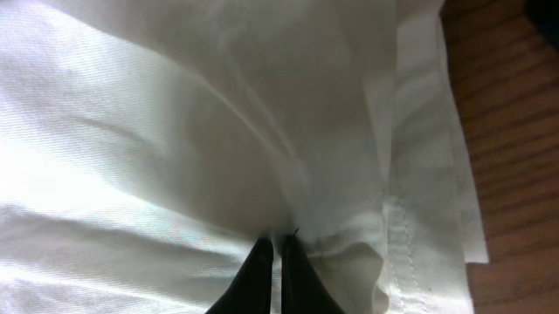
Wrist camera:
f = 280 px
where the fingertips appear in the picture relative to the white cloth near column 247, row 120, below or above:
below
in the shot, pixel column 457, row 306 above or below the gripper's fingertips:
below
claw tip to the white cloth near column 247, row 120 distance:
47 millimeters
